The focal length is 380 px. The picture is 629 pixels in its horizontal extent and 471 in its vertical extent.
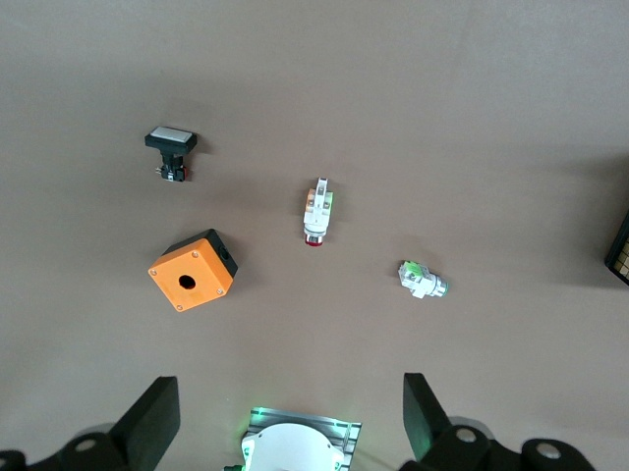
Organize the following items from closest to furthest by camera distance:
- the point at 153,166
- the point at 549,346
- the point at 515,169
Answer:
the point at 515,169 → the point at 153,166 → the point at 549,346

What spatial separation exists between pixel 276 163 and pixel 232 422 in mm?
499

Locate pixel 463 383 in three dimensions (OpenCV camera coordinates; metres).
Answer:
(0.235, 0.232, 0.612)

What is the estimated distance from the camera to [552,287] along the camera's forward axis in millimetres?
519

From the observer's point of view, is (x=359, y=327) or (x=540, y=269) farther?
(x=359, y=327)

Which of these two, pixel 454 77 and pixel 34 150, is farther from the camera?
pixel 34 150

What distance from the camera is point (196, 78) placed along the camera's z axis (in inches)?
16.86

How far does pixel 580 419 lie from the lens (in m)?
0.631

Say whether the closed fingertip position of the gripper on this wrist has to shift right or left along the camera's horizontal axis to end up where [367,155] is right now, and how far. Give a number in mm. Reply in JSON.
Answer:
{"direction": "right", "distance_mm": 69}

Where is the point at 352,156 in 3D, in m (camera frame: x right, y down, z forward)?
(0.042, -0.100, 0.457)

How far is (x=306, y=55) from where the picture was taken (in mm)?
409

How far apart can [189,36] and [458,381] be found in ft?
2.010

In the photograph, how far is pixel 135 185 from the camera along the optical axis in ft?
1.620

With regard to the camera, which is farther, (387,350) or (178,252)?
(387,350)

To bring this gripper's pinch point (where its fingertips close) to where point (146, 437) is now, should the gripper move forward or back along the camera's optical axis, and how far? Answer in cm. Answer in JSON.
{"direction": "back", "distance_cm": 4.2}

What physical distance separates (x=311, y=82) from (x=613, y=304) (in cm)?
50.6

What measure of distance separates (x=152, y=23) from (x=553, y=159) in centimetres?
47.5

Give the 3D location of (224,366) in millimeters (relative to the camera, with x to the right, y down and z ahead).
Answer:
(-155, 211, 632)

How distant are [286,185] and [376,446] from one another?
524 millimetres

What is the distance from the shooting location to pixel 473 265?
512 mm

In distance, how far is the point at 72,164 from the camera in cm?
48.6

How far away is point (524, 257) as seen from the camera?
1.645ft

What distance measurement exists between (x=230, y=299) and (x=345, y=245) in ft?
0.636

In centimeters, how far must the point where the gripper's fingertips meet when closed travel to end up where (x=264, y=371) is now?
49.8

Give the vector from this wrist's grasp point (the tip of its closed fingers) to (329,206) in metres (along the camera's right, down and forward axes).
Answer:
(0.025, -0.102, 0.293)

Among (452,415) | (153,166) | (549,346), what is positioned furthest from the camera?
(452,415)

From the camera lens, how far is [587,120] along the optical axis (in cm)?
41.9
